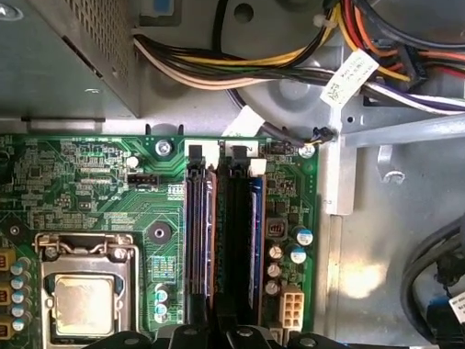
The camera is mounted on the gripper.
If a spotlight crossed the photo starting at the left edge, would it light the square silver processor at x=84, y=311 before or after lighting the centre?
Answer: before
To back away from the motherboard at x=35, y=246, should the gripper move toward the right or left side of the image?
Answer: right
